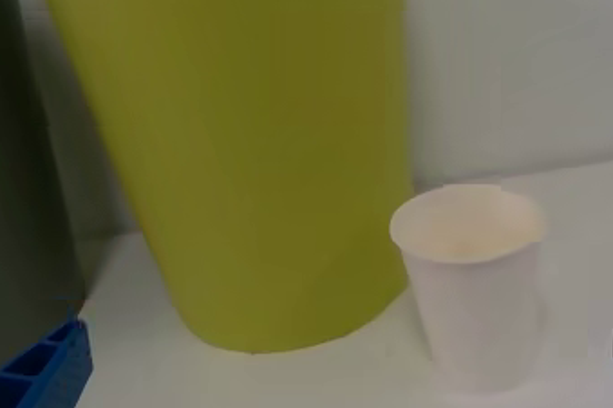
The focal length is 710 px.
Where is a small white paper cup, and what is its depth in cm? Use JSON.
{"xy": [472, 268], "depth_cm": 30.1}
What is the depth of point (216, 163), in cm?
34.6
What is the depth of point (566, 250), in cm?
44.7
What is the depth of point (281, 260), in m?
0.37
